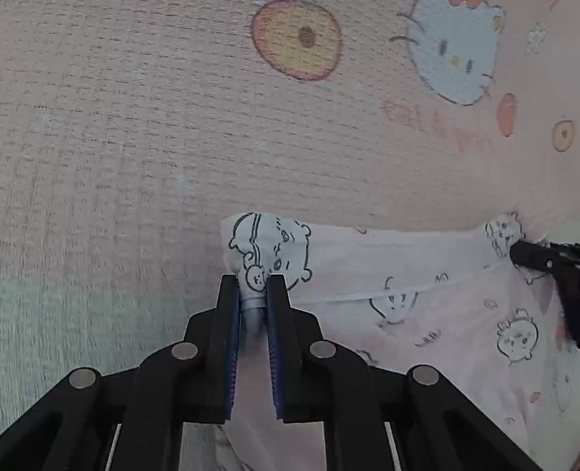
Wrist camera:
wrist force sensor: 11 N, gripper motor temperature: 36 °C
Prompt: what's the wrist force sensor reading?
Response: the wrist force sensor reads 11 N.

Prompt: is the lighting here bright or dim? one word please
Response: dim

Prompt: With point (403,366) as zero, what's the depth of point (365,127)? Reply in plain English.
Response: 5.2 cm.

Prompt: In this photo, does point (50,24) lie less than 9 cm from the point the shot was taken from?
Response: No

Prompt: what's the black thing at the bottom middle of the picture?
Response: it's a black robot gripper with two fingers.

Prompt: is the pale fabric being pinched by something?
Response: yes, its corner is held between two black fingers.

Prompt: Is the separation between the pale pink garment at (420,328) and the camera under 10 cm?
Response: No

